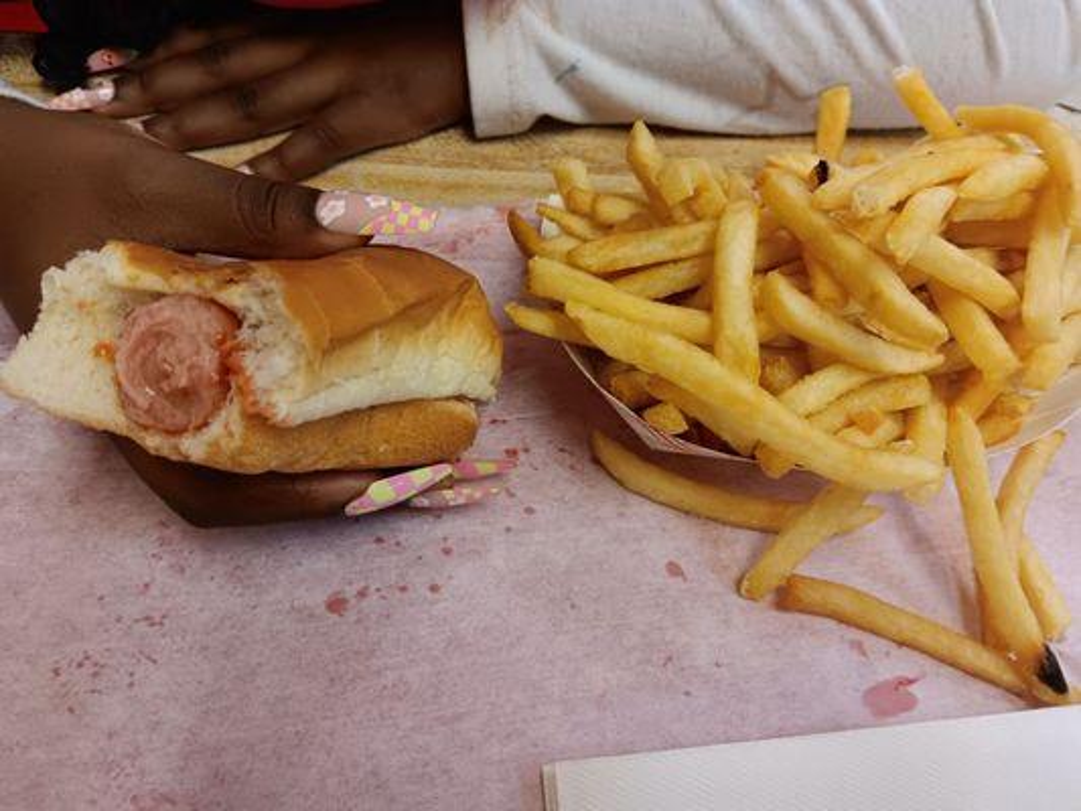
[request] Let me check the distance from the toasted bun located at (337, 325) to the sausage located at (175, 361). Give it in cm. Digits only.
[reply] 3.6
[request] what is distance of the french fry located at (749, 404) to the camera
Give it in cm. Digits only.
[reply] 32.1
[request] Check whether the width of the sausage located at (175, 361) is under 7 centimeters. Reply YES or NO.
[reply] YES
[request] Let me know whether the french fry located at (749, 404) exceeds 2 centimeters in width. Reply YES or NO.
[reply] NO
